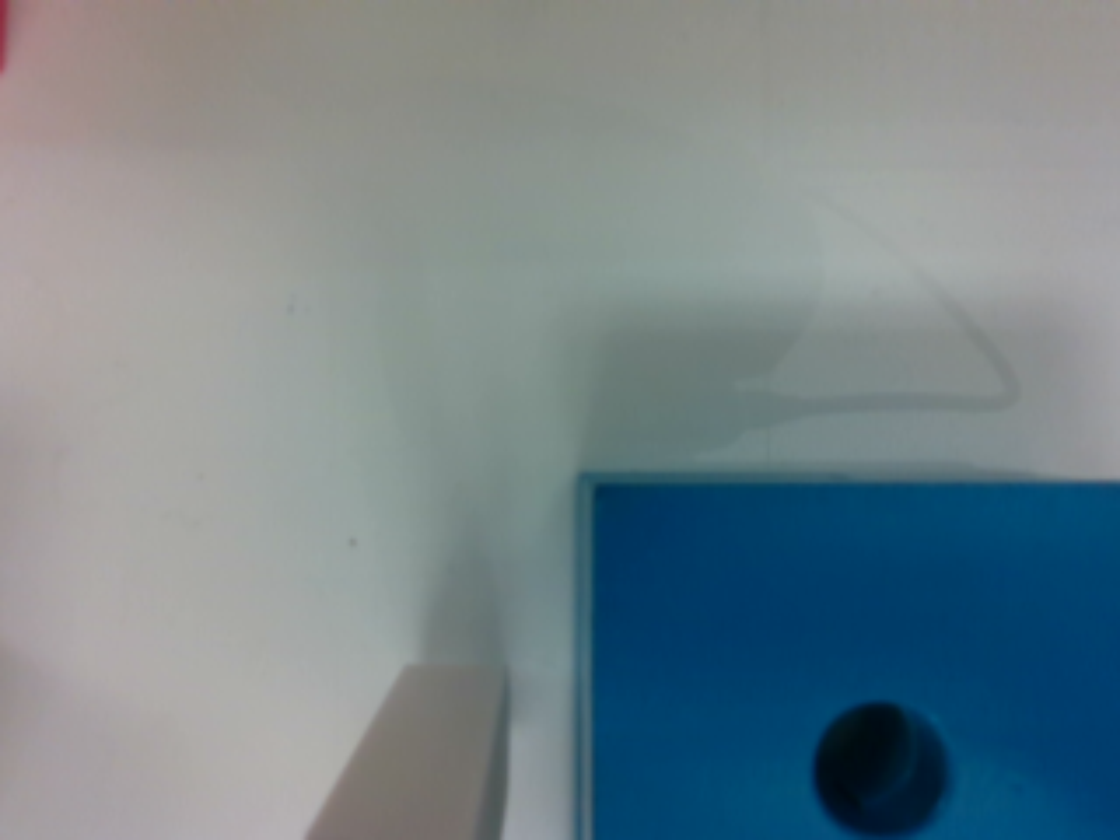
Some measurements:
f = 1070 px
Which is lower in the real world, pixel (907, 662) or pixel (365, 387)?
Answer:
Pixel (365, 387)
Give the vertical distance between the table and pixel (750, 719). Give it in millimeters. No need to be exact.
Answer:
31mm
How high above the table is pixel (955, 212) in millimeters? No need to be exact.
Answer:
0mm
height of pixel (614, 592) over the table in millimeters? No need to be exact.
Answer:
30mm
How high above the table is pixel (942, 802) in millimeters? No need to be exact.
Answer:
30mm
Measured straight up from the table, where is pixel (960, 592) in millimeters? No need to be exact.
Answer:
30mm
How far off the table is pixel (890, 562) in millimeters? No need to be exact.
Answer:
30mm
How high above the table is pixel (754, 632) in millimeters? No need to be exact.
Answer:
31mm
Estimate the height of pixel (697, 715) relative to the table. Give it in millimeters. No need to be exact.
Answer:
31mm
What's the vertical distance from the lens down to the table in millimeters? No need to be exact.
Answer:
159mm
